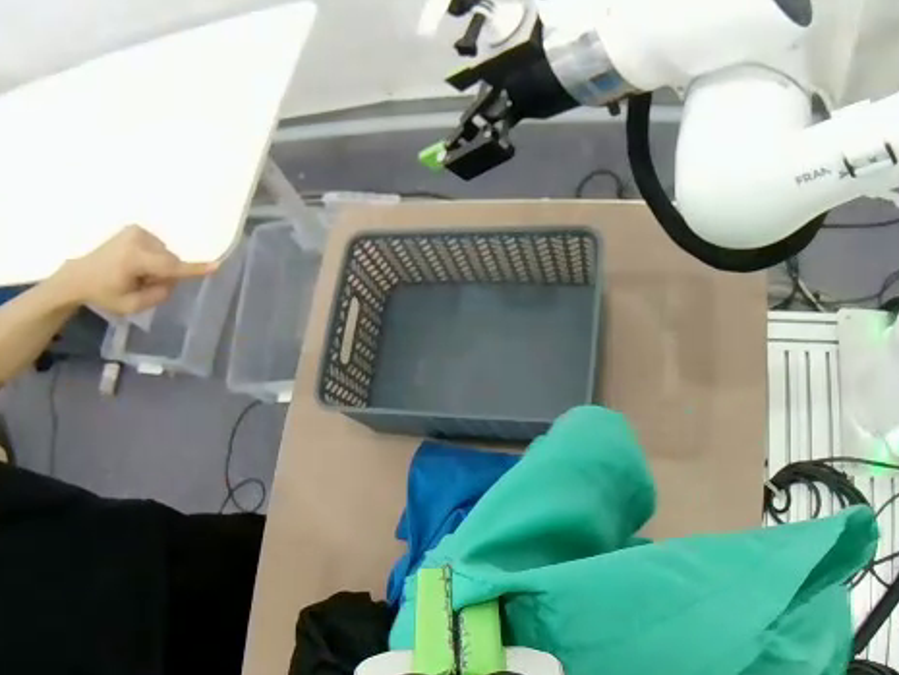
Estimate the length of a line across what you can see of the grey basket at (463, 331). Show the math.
Physical size ≈ 32.0 cm
Opposite edges: (327, 334), (598, 334)
Size in pixels = 598 - 327 = 271 px
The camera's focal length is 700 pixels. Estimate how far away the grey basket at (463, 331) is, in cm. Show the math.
Distance from the camera = focal length * physical size / size in pixels = 700 * 32.0 / 271 = 82.7 cm
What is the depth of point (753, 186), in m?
0.41
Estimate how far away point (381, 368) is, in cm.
87.9
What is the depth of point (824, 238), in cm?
172.7
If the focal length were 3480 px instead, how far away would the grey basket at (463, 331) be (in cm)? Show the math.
Distance from the camera = focal length * physical size / size in pixels = 3480 * 32.0 / 271 = 410.9 cm
